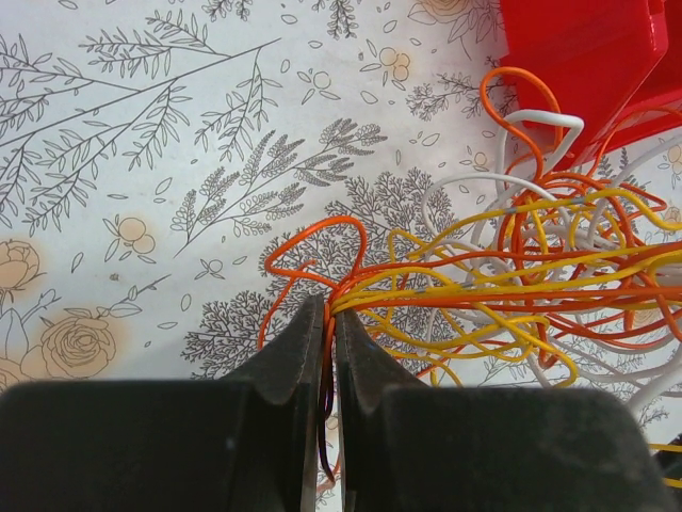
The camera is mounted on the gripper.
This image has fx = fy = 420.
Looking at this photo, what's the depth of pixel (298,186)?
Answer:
About 7.6 inches.
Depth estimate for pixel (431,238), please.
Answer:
About 8.6 inches.
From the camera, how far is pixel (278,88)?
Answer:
About 7.3 inches.
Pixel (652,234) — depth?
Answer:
About 10.7 inches.
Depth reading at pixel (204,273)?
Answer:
About 7.2 inches.
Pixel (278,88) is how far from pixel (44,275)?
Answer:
About 4.9 inches.
